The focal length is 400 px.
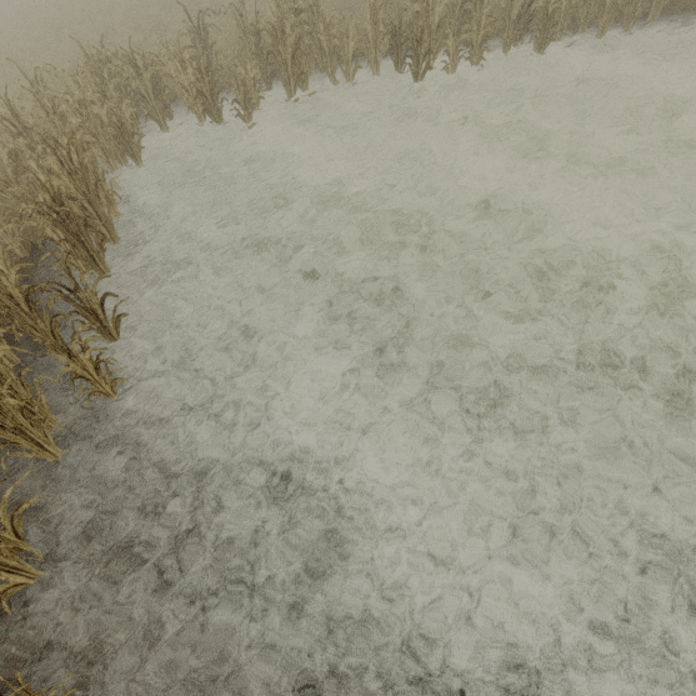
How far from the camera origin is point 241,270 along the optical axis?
6.30m

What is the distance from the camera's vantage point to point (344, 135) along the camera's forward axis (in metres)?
8.99

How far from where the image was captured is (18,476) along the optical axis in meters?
4.27

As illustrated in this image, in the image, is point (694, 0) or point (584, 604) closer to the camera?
point (584, 604)

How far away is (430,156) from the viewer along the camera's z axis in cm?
810

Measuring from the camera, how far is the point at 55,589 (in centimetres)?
355

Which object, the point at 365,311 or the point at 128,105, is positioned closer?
the point at 365,311

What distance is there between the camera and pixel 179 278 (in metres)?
6.30

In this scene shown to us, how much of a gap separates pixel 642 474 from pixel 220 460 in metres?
4.16

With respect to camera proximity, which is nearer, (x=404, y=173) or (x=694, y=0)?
(x=404, y=173)

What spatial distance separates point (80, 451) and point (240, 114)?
27.5ft

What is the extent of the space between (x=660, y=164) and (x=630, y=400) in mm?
5191

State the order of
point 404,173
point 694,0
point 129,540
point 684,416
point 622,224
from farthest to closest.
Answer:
point 694,0 → point 404,173 → point 622,224 → point 684,416 → point 129,540

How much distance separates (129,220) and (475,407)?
7139mm

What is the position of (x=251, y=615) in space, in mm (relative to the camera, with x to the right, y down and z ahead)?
(-823, 2265, 3346)

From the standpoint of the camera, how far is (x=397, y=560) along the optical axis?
11.7 feet

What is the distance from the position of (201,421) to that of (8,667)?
255cm

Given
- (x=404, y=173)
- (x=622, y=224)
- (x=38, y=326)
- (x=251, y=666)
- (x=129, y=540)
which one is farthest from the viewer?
(x=404, y=173)

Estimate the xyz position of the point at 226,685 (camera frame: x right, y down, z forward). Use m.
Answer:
(-0.95, 2.62, 3.06)

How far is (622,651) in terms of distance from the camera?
10.1ft

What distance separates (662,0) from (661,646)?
13456 mm

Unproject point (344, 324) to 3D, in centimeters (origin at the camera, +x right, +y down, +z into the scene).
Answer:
(-7, -32, 541)

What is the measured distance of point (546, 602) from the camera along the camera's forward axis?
330 cm
